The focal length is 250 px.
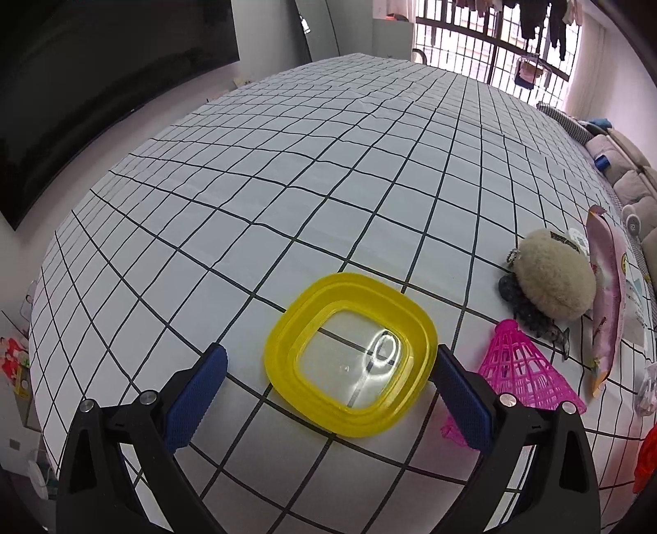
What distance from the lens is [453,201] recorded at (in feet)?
0.611

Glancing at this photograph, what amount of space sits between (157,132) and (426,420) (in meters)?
1.422

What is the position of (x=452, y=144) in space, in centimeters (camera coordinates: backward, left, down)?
(-24.6, -14.8, -15.6)

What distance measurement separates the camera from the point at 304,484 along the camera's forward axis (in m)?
0.088

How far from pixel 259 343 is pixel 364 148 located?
8.23 inches

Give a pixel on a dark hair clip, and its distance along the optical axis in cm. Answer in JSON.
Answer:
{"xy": [530, 312], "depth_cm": 11.7}

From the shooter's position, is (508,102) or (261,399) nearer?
(261,399)

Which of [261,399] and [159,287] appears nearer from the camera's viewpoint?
[261,399]

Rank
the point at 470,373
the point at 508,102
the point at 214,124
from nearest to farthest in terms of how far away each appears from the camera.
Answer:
the point at 470,373 → the point at 214,124 → the point at 508,102

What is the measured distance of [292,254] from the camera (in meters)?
0.160

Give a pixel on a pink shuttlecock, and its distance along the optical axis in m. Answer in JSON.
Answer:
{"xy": [522, 370], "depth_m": 0.091}

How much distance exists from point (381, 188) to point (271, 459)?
201 millimetres

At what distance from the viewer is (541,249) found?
0.106 m

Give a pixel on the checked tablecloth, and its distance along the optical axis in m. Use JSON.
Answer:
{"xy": [288, 185], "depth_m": 0.200}

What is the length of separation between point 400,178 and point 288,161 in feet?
0.345

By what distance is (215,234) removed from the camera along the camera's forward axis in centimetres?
17.3

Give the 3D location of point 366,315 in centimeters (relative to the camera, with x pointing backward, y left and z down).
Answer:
(-13.5, -2.0, 2.2)

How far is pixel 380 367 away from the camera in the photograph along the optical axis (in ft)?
0.392

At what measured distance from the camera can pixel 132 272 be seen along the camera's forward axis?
0.157 metres

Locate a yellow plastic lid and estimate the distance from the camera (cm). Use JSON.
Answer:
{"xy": [349, 353], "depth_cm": 12.4}

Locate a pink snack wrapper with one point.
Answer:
[608,296]

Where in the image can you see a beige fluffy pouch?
(554,275)

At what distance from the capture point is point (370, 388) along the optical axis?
11.4 centimetres
